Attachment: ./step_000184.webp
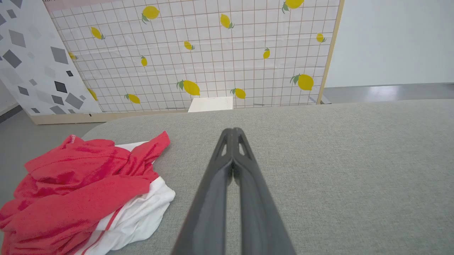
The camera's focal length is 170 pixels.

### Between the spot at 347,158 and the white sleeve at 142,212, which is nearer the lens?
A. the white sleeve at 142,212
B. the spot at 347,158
A. the white sleeve at 142,212

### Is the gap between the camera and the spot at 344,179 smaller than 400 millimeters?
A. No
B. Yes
B. Yes

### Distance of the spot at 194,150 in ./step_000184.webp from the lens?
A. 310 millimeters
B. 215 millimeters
A. 310 millimeters

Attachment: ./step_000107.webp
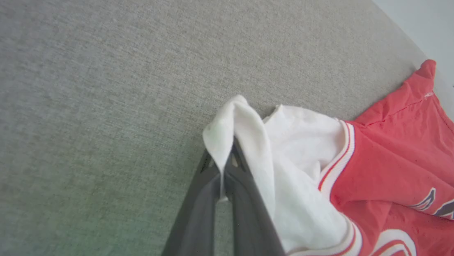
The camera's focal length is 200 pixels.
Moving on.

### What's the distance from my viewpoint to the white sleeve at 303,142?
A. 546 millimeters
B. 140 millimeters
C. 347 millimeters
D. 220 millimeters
B. 140 millimeters

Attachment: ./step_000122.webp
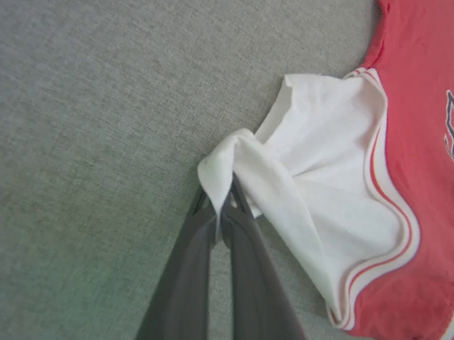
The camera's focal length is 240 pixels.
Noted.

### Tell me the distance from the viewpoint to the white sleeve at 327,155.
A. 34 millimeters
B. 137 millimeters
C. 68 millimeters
B. 137 millimeters

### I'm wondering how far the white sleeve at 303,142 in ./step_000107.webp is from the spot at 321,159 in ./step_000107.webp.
22 millimeters

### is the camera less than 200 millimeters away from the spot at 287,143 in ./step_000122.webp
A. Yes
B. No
A. Yes

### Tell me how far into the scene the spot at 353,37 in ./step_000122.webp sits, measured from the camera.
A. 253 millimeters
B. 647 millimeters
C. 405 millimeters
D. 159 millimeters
D. 159 millimeters

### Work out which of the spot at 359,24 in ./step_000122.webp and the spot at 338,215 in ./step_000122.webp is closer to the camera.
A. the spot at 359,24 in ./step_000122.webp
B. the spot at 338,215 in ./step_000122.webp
B. the spot at 338,215 in ./step_000122.webp

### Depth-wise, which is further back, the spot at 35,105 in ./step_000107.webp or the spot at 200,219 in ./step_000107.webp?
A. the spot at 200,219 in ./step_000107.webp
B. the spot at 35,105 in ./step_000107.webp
B. the spot at 35,105 in ./step_000107.webp

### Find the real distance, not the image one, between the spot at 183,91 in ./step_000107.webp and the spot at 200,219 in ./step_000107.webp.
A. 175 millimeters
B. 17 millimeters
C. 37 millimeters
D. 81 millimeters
D. 81 millimeters

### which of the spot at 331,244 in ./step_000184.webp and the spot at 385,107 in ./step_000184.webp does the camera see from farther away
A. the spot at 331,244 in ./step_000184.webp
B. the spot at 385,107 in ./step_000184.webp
B. the spot at 385,107 in ./step_000184.webp

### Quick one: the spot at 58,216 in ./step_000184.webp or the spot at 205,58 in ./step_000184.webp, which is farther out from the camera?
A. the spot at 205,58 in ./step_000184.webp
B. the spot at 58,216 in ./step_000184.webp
A. the spot at 205,58 in ./step_000184.webp

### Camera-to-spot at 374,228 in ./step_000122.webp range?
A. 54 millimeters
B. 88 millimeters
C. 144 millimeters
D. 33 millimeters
C. 144 millimeters

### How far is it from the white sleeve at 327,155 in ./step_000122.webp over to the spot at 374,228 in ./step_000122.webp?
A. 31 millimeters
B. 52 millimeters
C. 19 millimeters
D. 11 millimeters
B. 52 millimeters

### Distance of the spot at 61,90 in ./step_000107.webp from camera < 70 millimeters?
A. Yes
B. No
B. No

